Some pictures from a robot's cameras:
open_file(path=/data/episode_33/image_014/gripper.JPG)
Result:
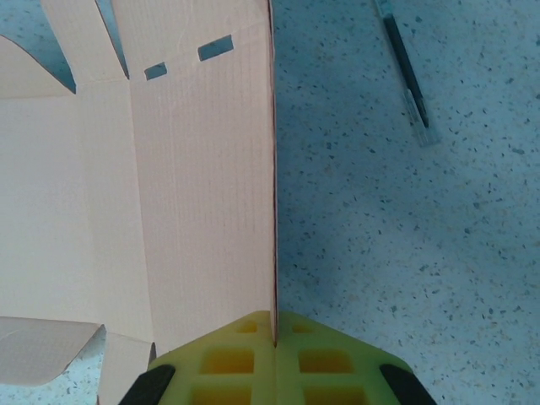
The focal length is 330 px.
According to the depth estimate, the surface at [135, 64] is one hundred fifty-five millimetres from the camera.
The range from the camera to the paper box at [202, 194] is one hundred thirty-five millimetres.
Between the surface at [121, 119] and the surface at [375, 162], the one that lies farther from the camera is the surface at [375, 162].
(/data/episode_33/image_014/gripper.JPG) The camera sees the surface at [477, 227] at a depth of two hundred seven millimetres.
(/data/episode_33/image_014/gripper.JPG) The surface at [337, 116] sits two hundred nineteen millimetres from the camera.
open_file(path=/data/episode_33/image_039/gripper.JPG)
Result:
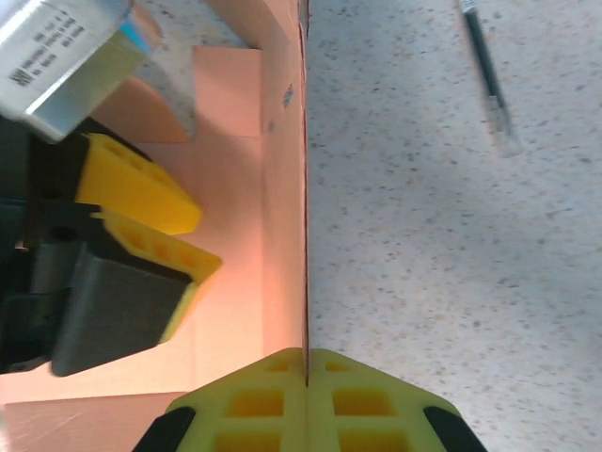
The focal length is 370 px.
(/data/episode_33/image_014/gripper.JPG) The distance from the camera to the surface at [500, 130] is two hundred eleven millimetres.
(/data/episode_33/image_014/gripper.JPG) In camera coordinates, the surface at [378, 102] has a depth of two hundred eighteen millimetres.
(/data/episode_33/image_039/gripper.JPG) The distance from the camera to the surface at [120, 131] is one hundred ninety-two millimetres.
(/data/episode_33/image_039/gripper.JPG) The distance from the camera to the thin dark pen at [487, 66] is two hundred twenty-two millimetres.
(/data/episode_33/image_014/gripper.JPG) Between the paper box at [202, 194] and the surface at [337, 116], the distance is one hundred twenty-three millimetres.
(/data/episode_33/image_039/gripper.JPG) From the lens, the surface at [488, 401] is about two hundred thirty-one millimetres away.
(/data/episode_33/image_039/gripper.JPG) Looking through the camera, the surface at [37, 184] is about one hundred forty-two millimetres away.
